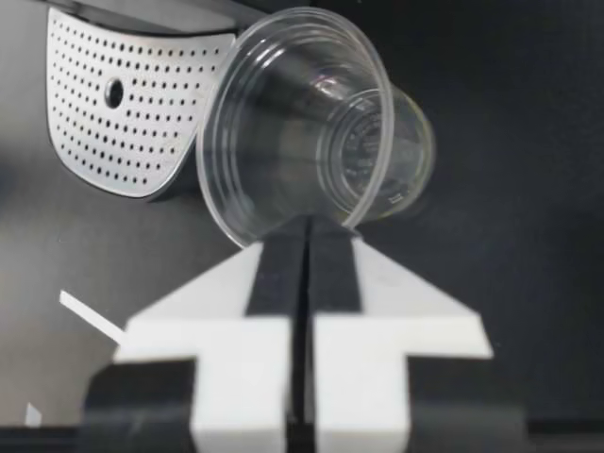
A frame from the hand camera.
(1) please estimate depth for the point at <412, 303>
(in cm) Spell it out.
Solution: Eight centimetres.
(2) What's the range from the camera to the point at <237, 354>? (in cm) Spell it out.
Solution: Seven centimetres.
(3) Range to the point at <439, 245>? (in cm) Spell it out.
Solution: Twenty-six centimetres.
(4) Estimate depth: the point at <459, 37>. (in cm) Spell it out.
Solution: Twenty-five centimetres.
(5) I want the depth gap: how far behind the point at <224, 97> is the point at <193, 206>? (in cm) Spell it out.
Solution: Eleven centimetres.
